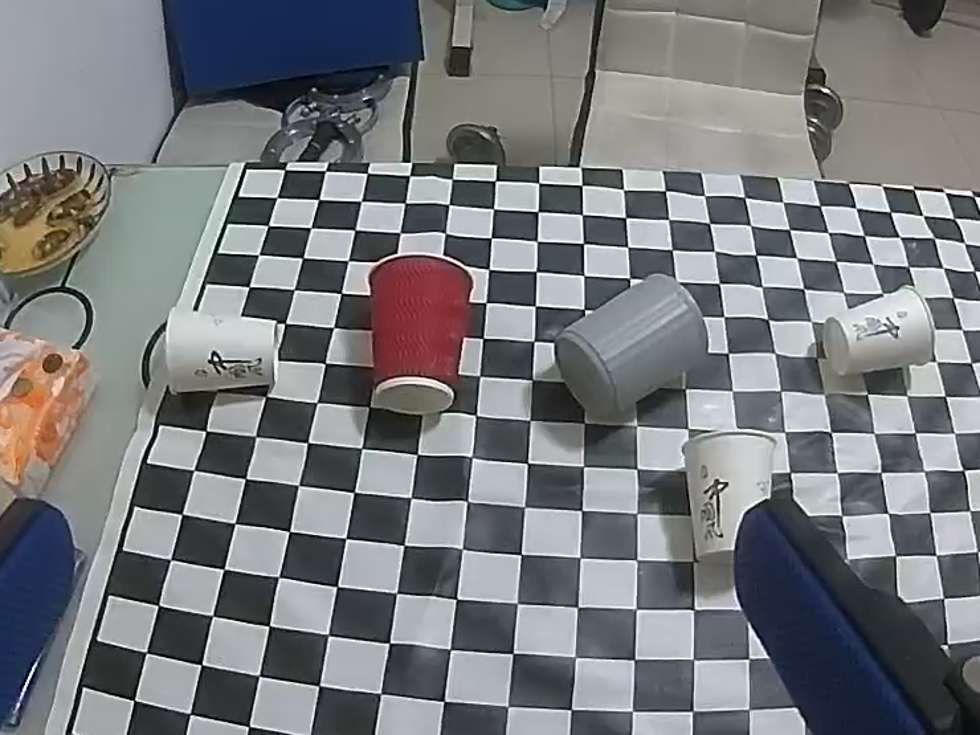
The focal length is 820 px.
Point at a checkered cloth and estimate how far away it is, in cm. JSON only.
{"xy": [391, 673], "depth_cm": 52.7}
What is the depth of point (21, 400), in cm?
63.2
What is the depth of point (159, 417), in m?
0.677
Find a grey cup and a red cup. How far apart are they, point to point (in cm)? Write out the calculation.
Grey cup: at (633, 344), depth ≈ 60.9 cm
Red cup: at (420, 295), depth ≈ 65.7 cm
Difference across the image ≈ 16.7 cm
Depth difference = 65.7 - 60.9 = 4.8 cm
Total distance = √(difference across the image² + depth difference²) = √(16.7² + 4.8²) = 17.4 cm
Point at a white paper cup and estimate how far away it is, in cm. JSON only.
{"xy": [883, 331], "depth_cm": 61.4}
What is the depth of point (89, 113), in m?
1.130
